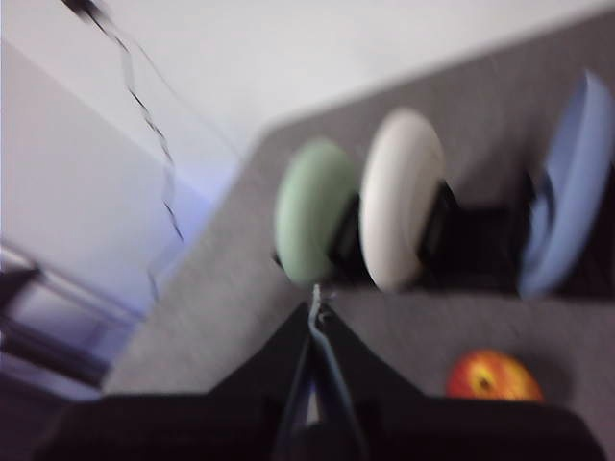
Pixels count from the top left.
**From the wrist camera, does the apple @ (485, 374) show up left or right of the gripper?**
right

**Tell me the distance from the viewpoint to the apple @ (485, 374). In centimetres, please. Number only.**
36.3

